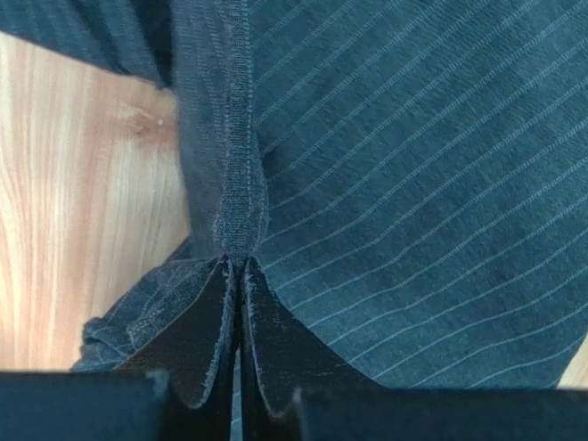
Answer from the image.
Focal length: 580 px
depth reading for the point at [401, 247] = 28 cm
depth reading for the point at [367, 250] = 28 cm
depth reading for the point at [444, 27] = 25 cm
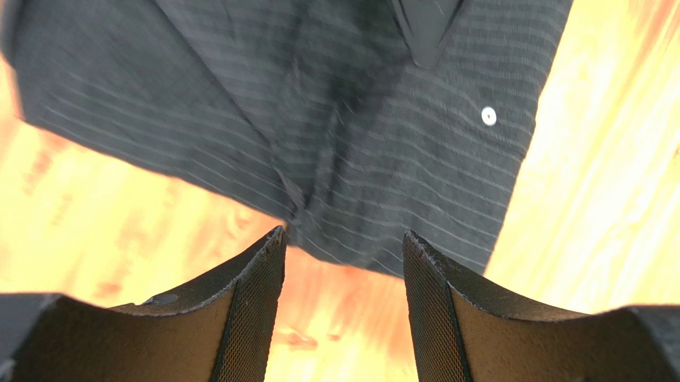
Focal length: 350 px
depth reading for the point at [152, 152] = 30 cm
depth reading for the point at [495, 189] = 25 cm
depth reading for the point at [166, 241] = 31 cm
